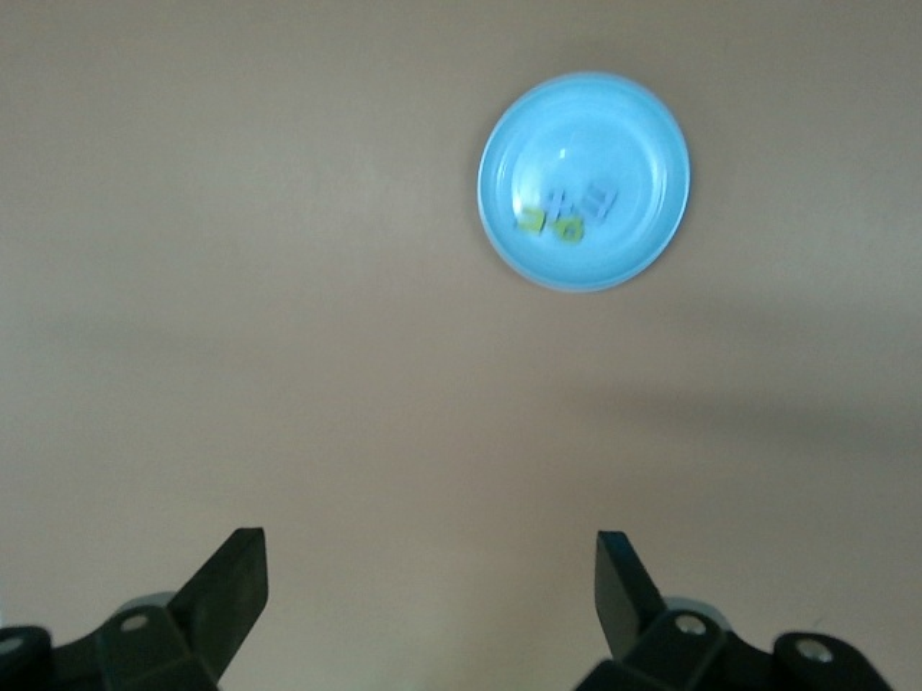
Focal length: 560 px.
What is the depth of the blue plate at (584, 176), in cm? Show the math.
Real size ~ 20.2 cm
Edges: (584, 74), (584, 290)
Apparent size = 290 - 74 = 216 px
Depth = focal length * real size / apparent size = 560 * 20.2 / 216 = 52.4 cm
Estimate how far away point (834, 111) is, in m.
0.51
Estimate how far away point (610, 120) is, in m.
0.53
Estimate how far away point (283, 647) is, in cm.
71.6
